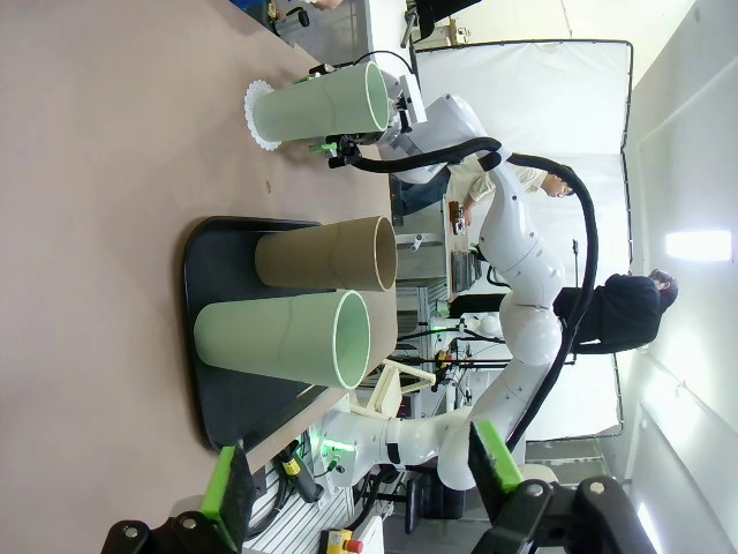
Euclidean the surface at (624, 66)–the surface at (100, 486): 129.6 inches
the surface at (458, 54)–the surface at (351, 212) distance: 88.9 inches
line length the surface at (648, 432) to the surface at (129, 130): 171.7 inches
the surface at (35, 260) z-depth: 8.5 inches
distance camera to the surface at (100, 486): 10.0 inches
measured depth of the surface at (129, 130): 11.6 inches
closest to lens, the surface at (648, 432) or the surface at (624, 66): the surface at (624, 66)
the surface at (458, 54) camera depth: 98.3 inches
